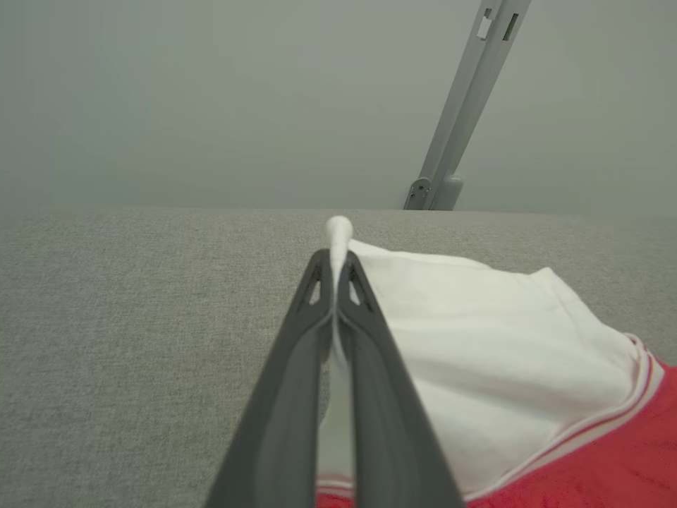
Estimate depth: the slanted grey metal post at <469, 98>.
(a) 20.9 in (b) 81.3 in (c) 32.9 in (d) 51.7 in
(a) 20.9 in
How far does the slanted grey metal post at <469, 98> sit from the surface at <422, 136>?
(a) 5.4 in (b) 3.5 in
(b) 3.5 in
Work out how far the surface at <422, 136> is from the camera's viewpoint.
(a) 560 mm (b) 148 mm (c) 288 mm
(a) 560 mm
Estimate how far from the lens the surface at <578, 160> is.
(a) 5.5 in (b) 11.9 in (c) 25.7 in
(c) 25.7 in
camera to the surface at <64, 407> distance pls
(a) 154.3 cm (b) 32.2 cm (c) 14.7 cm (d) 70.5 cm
(c) 14.7 cm
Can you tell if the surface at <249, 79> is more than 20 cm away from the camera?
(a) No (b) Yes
(b) Yes
